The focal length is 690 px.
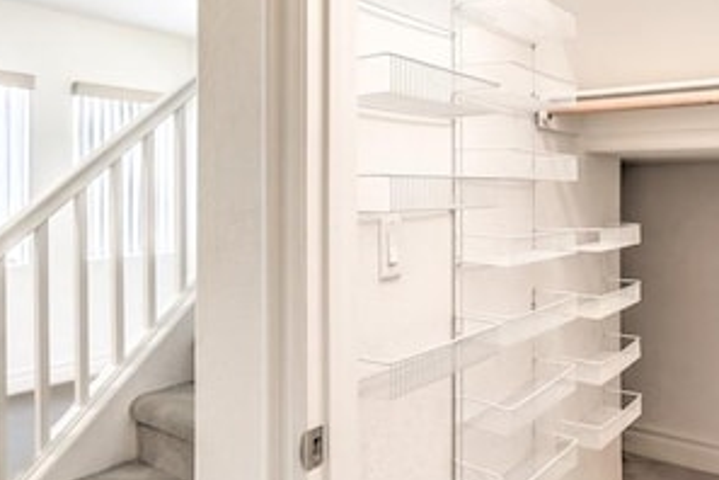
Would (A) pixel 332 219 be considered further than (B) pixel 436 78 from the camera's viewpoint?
No

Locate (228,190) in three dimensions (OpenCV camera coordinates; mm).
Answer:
(-203, -76, 1022)

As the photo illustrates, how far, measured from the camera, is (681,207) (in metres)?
3.23

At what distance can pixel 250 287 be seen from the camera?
1003mm

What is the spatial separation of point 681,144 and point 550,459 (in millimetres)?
1025

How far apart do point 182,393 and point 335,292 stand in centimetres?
134

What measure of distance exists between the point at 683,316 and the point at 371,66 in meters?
2.58

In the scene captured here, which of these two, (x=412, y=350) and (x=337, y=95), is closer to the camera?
(x=337, y=95)

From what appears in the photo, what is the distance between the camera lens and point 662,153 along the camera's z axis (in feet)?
8.06

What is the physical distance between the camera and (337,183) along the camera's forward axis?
101 cm

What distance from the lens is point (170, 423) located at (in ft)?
6.53

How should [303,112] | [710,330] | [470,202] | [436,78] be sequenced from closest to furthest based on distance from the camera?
[303,112]
[436,78]
[470,202]
[710,330]

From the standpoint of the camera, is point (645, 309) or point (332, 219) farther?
point (645, 309)

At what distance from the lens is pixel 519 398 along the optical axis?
6.22 ft

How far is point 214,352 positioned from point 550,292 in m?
1.32

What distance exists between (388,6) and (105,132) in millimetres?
3753

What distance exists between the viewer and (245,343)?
101 centimetres

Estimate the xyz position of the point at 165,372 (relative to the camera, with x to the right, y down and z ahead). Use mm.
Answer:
(-661, 444, 2241)

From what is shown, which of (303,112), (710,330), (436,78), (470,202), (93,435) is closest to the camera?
(303,112)

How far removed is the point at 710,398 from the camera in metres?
3.22

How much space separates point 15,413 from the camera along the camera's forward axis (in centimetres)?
350

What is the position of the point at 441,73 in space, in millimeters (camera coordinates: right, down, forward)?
(144, -309, 1303)

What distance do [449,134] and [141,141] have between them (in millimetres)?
1135
